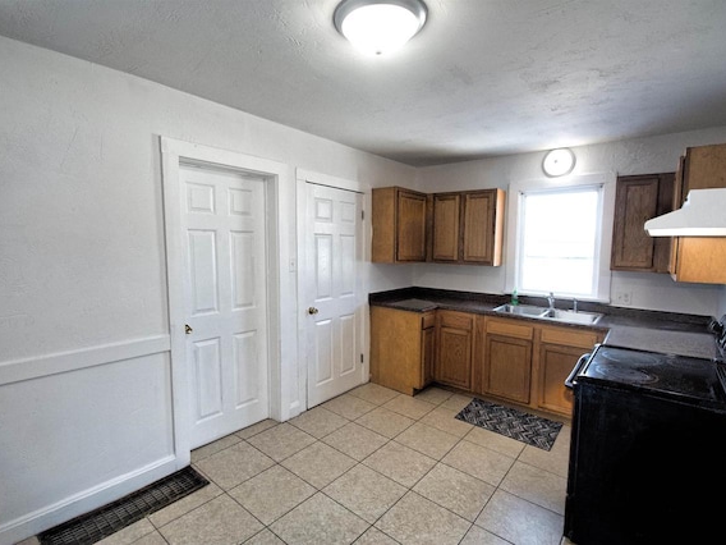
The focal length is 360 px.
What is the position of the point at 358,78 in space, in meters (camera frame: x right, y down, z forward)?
(-0.03, -1.08, 2.01)

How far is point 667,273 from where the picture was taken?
2938mm

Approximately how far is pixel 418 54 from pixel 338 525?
241 centimetres

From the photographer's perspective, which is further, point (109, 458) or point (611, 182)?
point (611, 182)

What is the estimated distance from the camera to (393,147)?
3467 millimetres

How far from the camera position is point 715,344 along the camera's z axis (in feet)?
7.63

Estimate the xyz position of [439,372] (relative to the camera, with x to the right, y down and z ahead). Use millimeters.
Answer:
(757, 1003, 3646)

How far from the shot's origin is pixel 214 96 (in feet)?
7.49

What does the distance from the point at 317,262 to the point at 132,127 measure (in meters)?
1.69

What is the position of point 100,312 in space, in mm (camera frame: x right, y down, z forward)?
(-1440, 220, 1947)

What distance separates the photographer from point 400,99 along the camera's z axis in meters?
2.30

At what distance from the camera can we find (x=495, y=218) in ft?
11.8

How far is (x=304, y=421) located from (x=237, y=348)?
2.76 ft

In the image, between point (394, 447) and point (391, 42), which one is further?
point (394, 447)

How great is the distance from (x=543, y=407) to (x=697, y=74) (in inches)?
97.3

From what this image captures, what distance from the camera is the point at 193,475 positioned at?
228cm

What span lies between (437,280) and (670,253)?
84.7 inches

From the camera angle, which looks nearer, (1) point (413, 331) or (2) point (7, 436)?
(2) point (7, 436)

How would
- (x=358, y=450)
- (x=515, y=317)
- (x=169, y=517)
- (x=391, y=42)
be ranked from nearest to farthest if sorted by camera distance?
(x=391, y=42)
(x=169, y=517)
(x=358, y=450)
(x=515, y=317)

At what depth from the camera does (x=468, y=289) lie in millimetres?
4074

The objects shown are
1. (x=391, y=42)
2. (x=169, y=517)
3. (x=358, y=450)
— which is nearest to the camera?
(x=391, y=42)

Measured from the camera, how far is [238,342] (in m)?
2.80

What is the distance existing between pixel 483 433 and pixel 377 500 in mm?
1161
